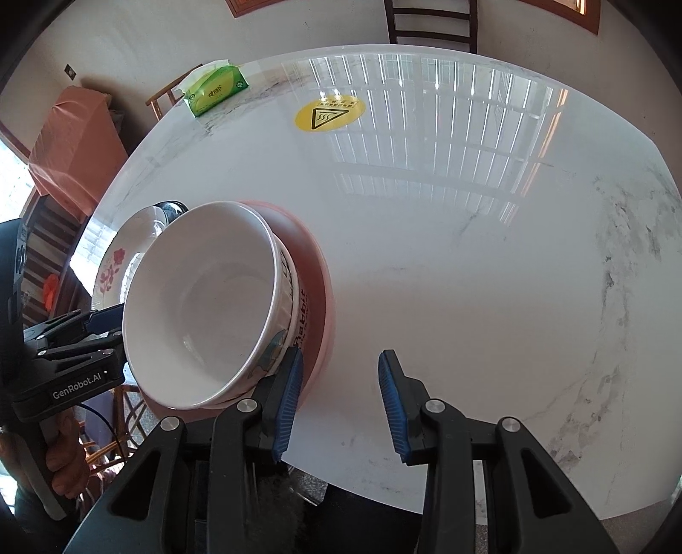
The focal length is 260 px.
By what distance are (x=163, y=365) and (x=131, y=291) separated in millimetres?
52

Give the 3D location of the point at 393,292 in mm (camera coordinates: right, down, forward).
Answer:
(41, 2, 196)

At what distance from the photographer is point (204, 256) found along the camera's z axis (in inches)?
6.06

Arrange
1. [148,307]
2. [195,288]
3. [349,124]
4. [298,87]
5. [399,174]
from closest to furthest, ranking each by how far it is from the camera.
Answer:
[148,307], [195,288], [399,174], [349,124], [298,87]

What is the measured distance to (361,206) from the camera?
229 millimetres

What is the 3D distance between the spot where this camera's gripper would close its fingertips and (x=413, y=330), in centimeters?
7.5

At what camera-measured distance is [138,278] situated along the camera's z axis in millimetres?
133

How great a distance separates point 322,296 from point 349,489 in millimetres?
146

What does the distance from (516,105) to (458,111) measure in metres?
0.11

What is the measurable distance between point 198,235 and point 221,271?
28 millimetres

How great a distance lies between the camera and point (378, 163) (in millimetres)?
244

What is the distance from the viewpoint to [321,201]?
24.1 cm

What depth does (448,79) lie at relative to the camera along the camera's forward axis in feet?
0.94

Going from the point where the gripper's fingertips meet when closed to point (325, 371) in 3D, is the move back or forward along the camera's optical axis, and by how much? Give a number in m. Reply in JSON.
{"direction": "forward", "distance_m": 0.057}

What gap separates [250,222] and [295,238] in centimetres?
2.6

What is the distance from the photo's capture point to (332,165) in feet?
0.84

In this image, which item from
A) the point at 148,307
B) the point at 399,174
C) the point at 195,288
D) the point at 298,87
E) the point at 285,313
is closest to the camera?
the point at 285,313

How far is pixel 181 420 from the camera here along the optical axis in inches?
2.63

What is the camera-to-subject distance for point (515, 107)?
0.796ft

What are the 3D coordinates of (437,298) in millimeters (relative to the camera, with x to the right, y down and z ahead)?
(73, 7, 186)

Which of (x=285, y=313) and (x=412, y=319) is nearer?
(x=285, y=313)

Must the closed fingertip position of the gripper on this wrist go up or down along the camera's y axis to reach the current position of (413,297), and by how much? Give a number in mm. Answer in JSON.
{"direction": "up", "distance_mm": 30}

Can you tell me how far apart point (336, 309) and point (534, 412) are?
177 mm

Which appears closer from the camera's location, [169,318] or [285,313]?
[285,313]

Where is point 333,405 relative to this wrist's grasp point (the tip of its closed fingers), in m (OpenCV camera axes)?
(-0.005, 0.048, 0.048)

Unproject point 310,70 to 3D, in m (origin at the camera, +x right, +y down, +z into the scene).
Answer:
(-0.057, -0.421, 0.373)

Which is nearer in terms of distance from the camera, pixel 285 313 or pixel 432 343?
pixel 285 313
